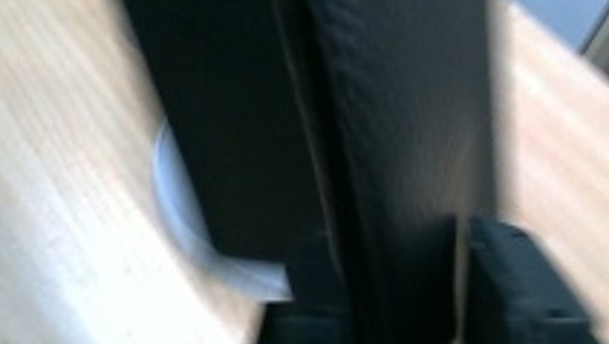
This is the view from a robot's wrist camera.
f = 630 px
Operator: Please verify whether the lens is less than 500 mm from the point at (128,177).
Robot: yes
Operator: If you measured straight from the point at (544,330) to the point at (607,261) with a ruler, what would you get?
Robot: 322 mm
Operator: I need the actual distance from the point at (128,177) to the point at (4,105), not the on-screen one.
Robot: 79 mm
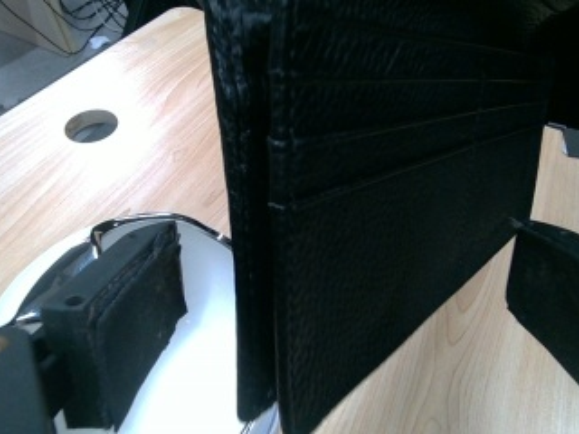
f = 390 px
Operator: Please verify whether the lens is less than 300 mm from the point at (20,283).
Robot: yes
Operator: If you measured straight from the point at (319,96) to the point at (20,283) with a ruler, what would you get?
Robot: 166 mm
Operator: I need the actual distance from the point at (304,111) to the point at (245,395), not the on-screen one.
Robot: 54 mm
